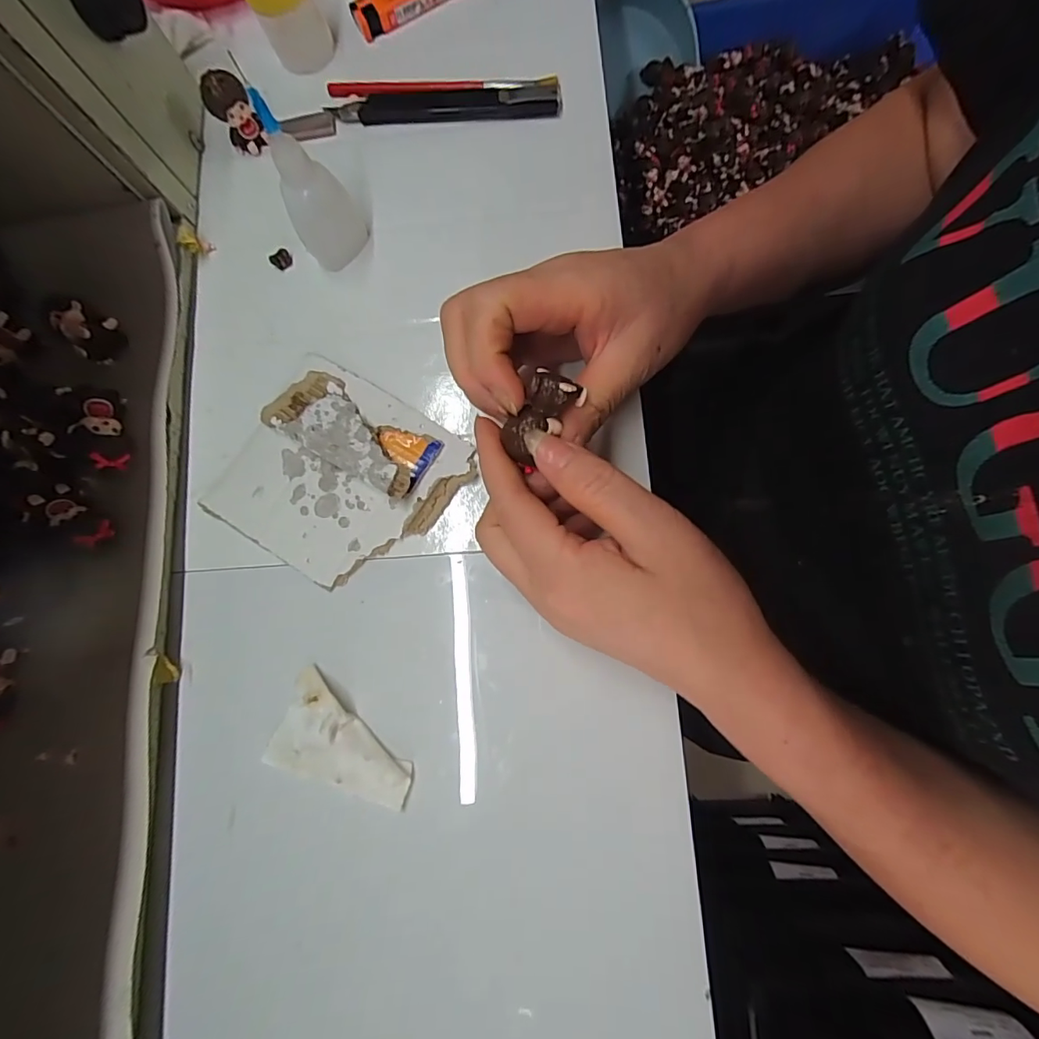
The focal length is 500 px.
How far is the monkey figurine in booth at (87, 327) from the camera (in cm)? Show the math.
Opposite edges: (46, 307), (127, 347)
Real size ≈ 4.8 cm
Size in the image = √((127 - 46)² + (347 - 307)²) = 90 px
Distance = focal length × real size / size in the image = 500 × 4.8 / 90 = 26.7 cm
